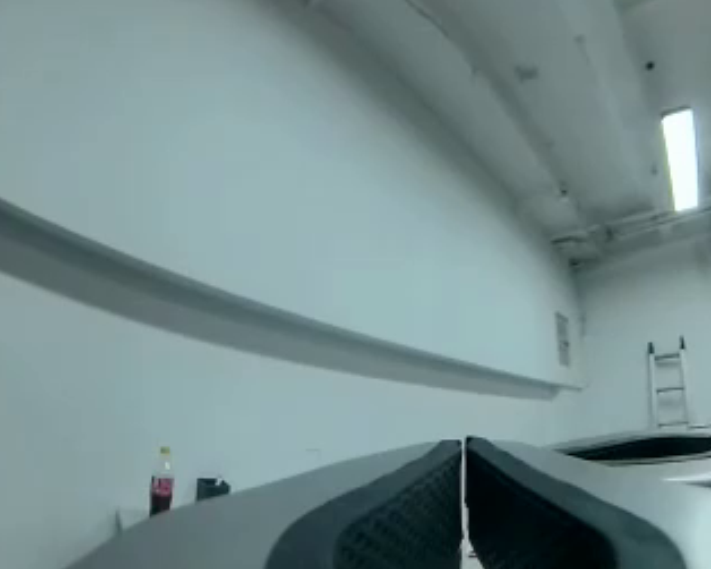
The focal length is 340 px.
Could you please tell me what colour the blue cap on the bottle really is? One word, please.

Yellow

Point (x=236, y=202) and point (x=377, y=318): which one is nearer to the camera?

point (x=236, y=202)

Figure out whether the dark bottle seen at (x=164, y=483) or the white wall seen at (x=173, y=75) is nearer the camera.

dark bottle

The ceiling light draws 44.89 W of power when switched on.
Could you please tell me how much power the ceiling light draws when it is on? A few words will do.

44.89 W

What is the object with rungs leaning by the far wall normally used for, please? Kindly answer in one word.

Climbing

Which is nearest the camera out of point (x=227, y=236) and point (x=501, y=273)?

point (x=227, y=236)

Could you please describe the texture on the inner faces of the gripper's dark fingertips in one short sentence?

They have a bumpy, grid-like texture.

